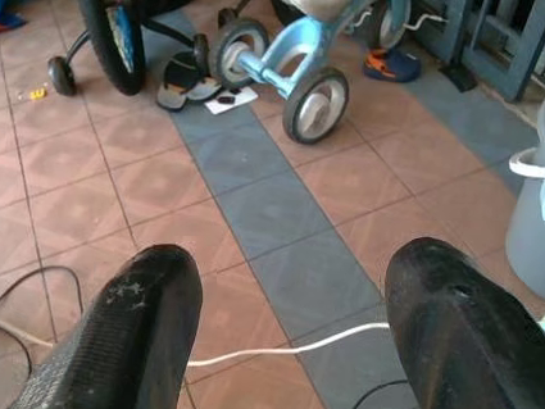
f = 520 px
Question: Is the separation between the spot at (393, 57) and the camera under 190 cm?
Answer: yep

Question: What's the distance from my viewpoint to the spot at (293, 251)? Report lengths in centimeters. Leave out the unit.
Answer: 104.2

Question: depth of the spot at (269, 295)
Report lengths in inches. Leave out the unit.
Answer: 38.8

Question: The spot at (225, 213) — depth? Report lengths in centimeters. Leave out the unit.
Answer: 111.4

